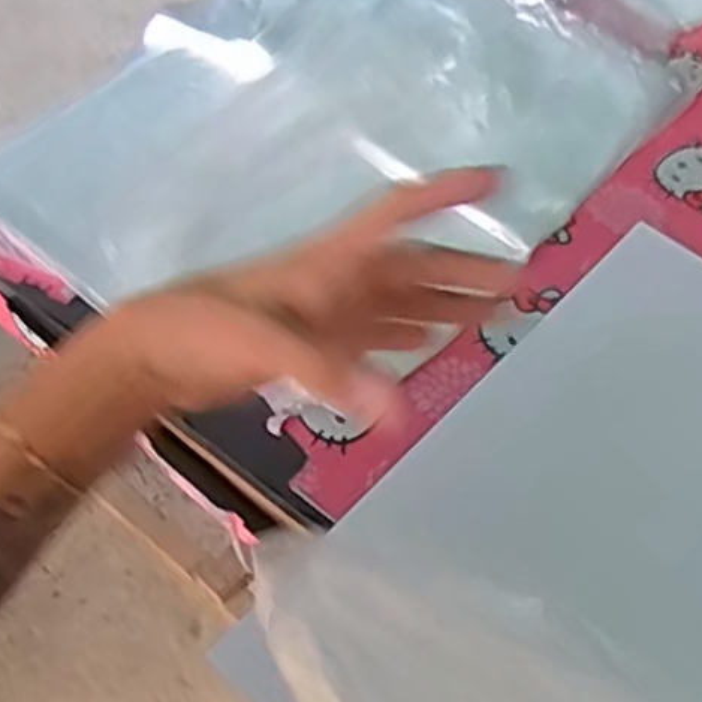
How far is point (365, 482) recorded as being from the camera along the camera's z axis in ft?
2.138

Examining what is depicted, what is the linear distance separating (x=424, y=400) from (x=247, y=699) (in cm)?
88.0

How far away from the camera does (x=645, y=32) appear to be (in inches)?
39.42

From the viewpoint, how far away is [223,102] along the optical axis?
0.811 meters

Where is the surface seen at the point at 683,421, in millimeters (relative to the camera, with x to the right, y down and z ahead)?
(236, 50, 653)

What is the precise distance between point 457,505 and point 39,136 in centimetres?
51.1

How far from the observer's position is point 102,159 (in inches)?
31.19

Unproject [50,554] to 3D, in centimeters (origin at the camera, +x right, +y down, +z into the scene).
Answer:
(-48.6, 32.9, 150.4)

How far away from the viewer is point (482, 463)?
2.131 feet

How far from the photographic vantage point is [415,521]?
2.083 feet

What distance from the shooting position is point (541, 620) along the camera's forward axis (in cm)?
61.9

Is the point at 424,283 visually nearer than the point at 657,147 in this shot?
Yes

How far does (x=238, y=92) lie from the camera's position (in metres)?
0.815

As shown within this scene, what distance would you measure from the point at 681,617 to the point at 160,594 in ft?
3.301

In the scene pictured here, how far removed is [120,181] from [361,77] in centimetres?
23.2

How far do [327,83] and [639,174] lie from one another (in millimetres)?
301

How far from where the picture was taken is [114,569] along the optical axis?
1488 mm

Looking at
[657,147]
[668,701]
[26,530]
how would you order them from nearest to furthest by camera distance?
1. [26,530]
2. [668,701]
3. [657,147]

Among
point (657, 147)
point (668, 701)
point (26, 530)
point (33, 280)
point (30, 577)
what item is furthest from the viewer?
point (30, 577)

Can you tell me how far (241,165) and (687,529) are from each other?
45.4 cm

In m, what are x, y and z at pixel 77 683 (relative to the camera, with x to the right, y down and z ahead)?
(-0.418, 0.508, 1.419)

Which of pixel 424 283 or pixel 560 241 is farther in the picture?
pixel 560 241

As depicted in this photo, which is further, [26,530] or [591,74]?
[591,74]
